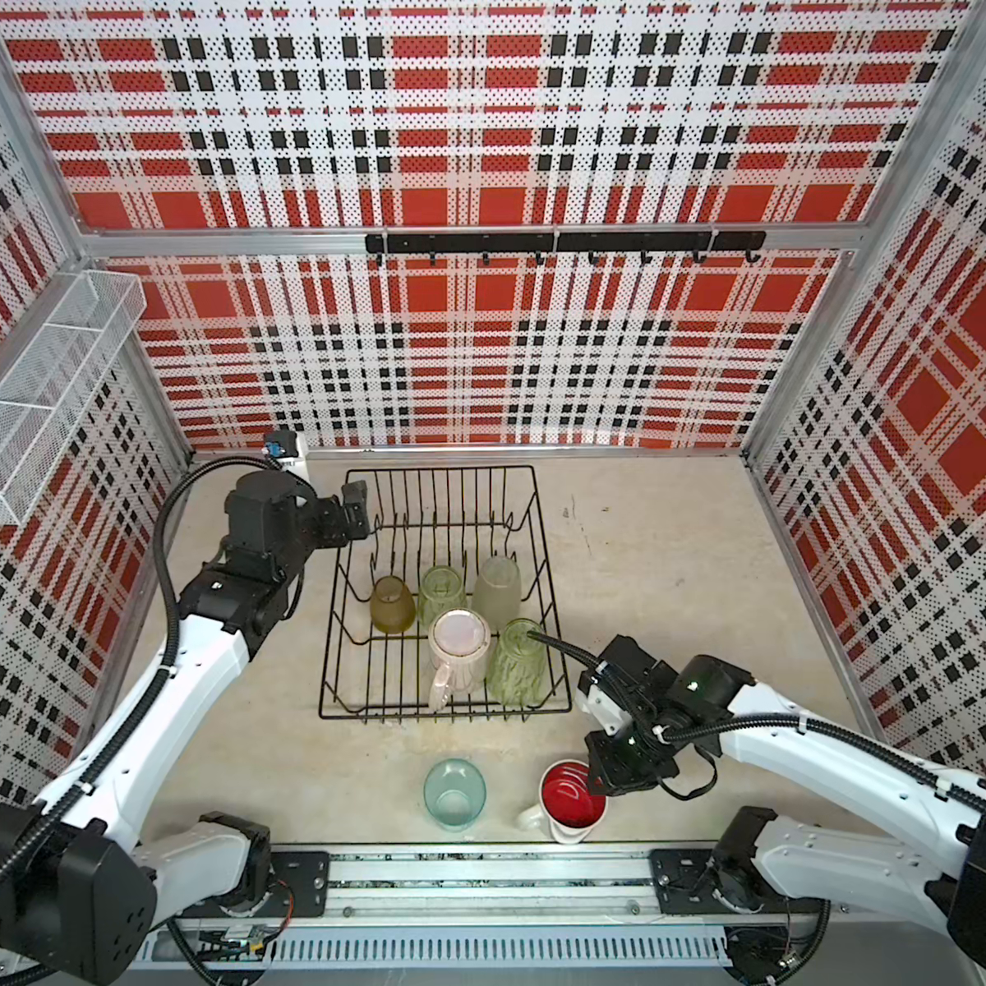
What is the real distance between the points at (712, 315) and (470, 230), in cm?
45.6
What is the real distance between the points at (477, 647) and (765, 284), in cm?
76.1
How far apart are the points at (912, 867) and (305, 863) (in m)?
0.64
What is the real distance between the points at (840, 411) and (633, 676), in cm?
68.6
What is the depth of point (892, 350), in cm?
89.4
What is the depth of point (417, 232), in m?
0.92
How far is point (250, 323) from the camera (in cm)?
104.6
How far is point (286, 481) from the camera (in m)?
0.59
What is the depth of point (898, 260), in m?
0.88
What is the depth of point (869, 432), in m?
0.94
